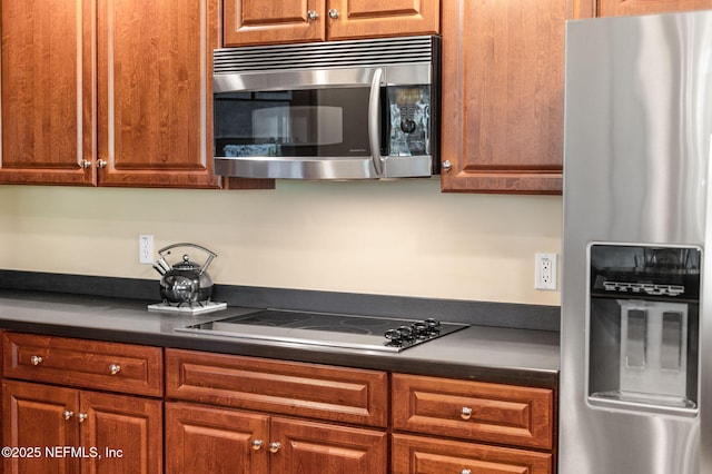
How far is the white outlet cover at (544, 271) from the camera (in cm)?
313.1
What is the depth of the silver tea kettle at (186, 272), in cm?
357.6
